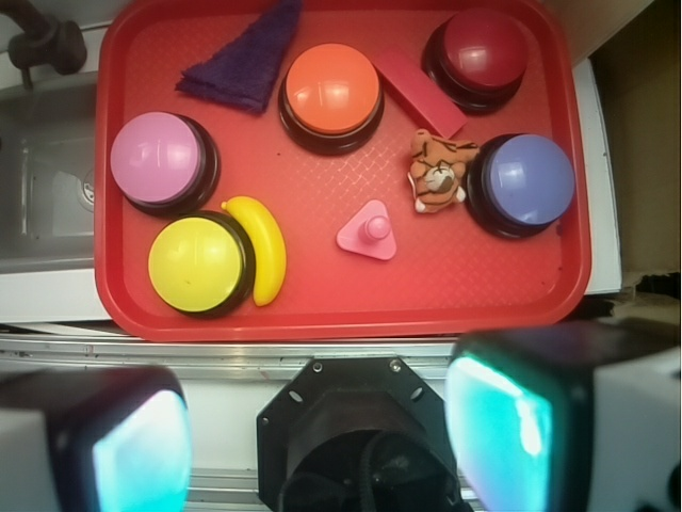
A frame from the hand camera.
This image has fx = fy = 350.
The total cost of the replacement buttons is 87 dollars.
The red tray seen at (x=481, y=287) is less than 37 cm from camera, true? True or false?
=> True.
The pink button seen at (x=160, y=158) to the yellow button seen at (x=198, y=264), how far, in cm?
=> 8.5
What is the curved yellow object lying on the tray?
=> It is a toy banana.
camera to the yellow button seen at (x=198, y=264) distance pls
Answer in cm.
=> 25.6
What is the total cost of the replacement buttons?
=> The total cost is 87 dollars.
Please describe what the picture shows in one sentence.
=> The picture shows a red tray holding five colourful round buttons, a toy banana, a tiger figure, a purple cloth and a few pink or red pieces, with a robot gripper in front of it.
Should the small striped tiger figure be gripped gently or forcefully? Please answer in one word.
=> Gently
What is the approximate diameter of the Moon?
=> About 3,475 kilometres
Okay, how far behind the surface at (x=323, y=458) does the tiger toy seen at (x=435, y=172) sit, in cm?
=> 6.6
